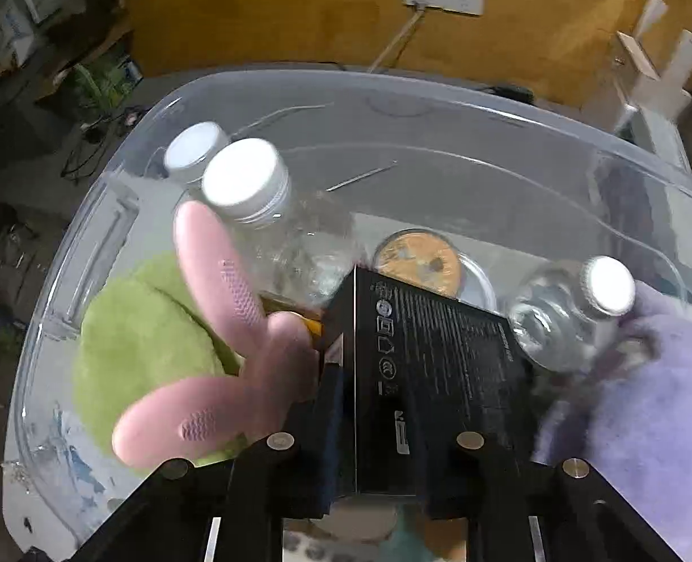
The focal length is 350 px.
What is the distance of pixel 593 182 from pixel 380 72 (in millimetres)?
782

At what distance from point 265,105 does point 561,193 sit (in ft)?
0.60

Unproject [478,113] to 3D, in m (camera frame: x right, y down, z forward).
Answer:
(0.065, -0.086, 0.154)

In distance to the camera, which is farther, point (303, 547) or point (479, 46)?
point (479, 46)

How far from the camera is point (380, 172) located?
21.4 centimetres

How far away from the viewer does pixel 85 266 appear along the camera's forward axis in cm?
17.9

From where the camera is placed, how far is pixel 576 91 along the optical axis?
606 millimetres

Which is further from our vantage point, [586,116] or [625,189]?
[586,116]

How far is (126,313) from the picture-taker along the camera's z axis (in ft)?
0.47

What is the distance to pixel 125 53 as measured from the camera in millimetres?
875

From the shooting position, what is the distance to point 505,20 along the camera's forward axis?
1.760ft

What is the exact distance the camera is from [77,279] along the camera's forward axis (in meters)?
0.17

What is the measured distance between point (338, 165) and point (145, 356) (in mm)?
160

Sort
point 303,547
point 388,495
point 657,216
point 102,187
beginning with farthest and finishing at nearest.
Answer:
point 303,547, point 102,187, point 657,216, point 388,495

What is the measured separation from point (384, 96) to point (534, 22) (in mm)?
676

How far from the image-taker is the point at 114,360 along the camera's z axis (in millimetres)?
140

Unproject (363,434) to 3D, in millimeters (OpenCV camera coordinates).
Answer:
(4, 43, 91)
